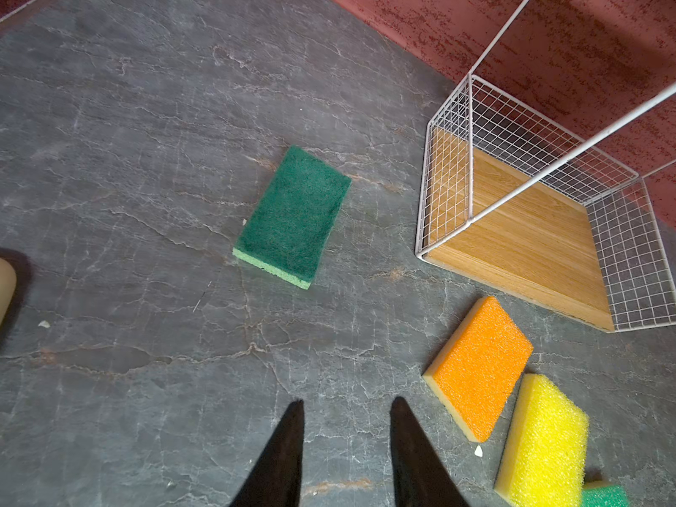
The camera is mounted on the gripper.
- In three-dimensional space, how far apart are the surface at (581, 31) and the surface at (433, 181)?
- about 30.3 cm
- How much distance lies between the surface at (530, 343) and the surface at (343, 116), point to point?
- about 31.9 cm
- The surface at (391, 399) from the surface at (531, 63), distance?
- about 49.8 cm
- Tell me the distance from the viewpoint to the surface at (531, 63).
- about 42.6 cm
- How far does the camera sit from the surface at (433, 181)?
- about 33.8 cm
- Farther one, the surface at (464, 250) or the surface at (391, 399)?
- the surface at (464, 250)
